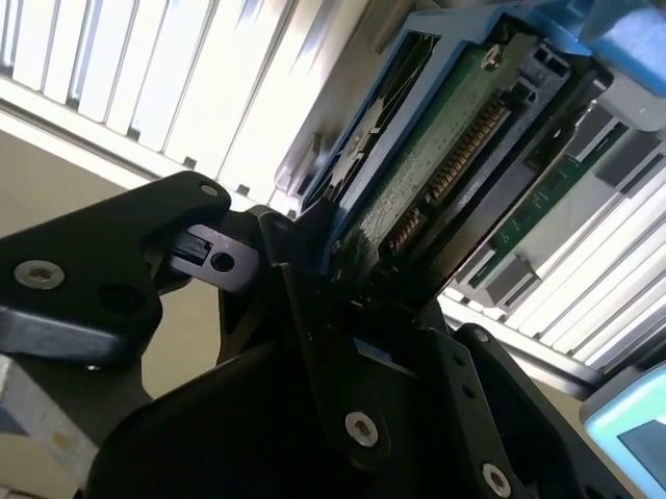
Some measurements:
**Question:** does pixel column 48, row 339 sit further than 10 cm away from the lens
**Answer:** No.

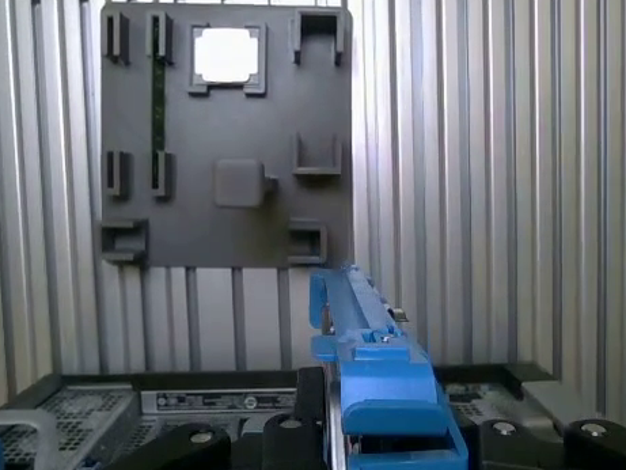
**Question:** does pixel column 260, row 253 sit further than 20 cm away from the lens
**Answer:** Yes.

